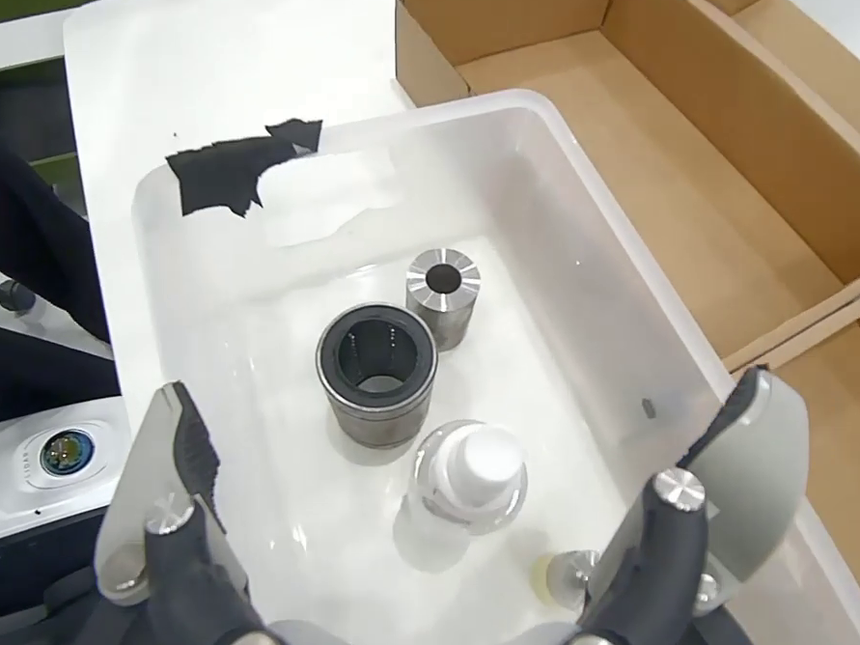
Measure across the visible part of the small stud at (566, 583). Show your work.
True size ≈ 2.5 cm
Opposite edges: (560, 606), (576, 550)
Size in the image = √((576 − 560)² + (606 − 550)²) = 58 px
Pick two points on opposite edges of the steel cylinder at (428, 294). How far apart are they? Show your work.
True size ≈ 3.5 cm
Opposite edges: (405, 287), (473, 307)
Size in the image = √((473 − 405)² + (307 − 287)²) = 71 px
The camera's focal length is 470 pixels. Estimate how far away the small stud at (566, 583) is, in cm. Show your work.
Distance = focal length × true size / size in the image = 470 × 2.5 / 58 = 20.3 cm
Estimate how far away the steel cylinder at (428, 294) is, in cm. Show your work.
Distance = focal length × true size / size in the image = 470 × 3.5 / 71 = 23.2 cm
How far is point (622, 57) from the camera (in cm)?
39.8
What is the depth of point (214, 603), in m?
0.069
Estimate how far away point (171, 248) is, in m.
0.211
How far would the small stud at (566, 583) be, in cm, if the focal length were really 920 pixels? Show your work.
Distance = focal length × true size / size in the image = 920 × 2.5 / 58 = 39.7 cm
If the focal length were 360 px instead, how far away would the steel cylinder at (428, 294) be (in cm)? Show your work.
Distance = focal length × true size / size in the image = 360 × 3.5 / 71 = 17.7 cm
